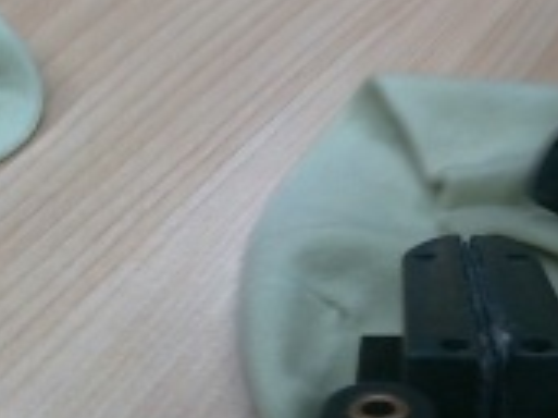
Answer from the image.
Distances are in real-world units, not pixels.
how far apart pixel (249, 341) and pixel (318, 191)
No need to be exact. Looks like 4 cm.
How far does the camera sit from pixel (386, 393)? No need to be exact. Looks like 7 cm.
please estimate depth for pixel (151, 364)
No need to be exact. Pixel (151, 364) sits about 14 cm away.
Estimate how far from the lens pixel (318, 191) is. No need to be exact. Depth: 16 cm.
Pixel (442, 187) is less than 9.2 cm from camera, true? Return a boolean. False
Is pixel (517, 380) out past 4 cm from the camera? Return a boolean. True
